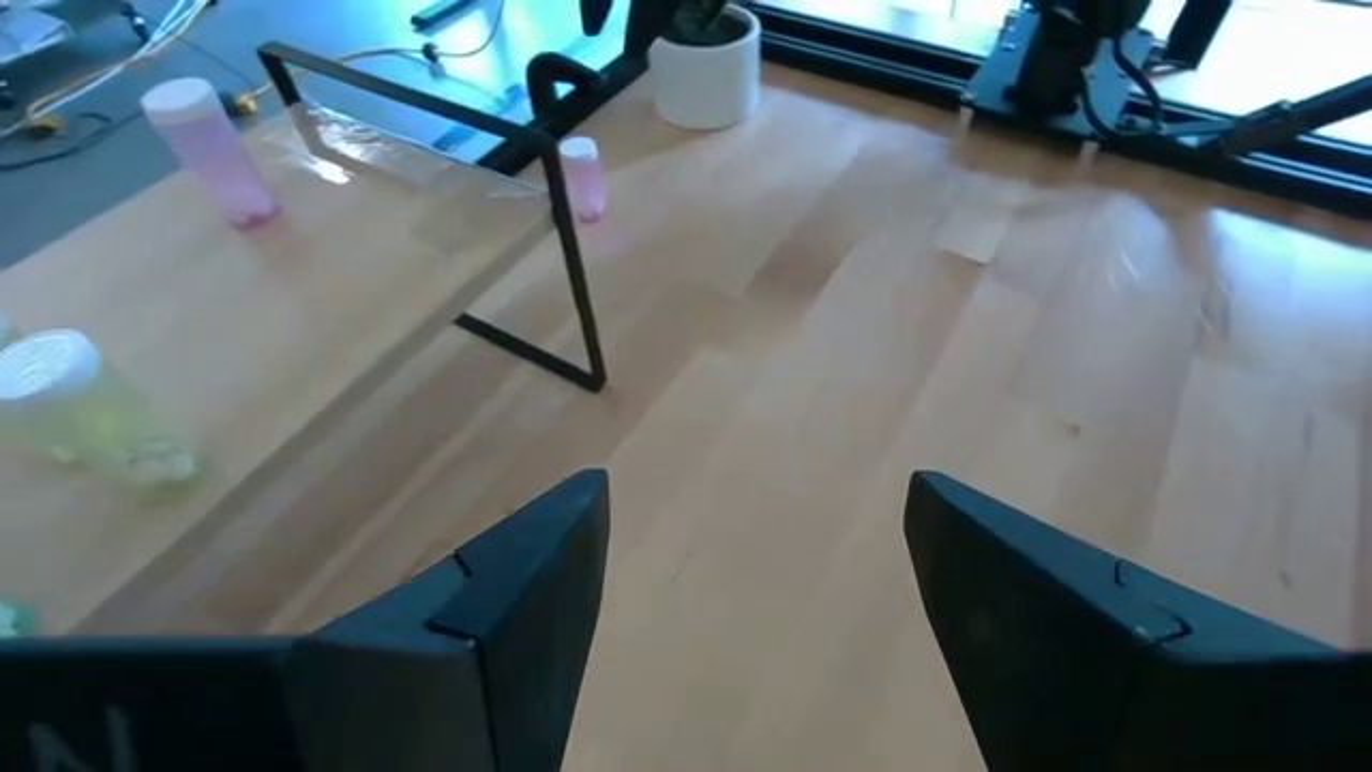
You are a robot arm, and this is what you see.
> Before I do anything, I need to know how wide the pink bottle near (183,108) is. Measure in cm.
2.6 centimeters
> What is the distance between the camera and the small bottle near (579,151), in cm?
51.2 centimeters
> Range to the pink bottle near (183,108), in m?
0.286 meters
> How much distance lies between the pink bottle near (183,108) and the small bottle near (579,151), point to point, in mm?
267 millimeters
